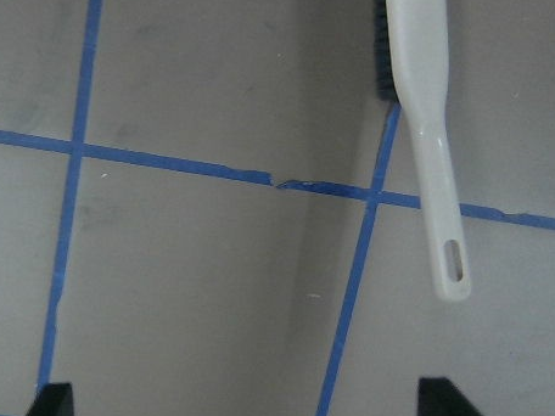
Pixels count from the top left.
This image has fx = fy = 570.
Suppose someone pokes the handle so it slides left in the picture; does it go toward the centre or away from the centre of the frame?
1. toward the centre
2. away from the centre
1.
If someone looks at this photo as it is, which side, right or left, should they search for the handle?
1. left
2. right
2.
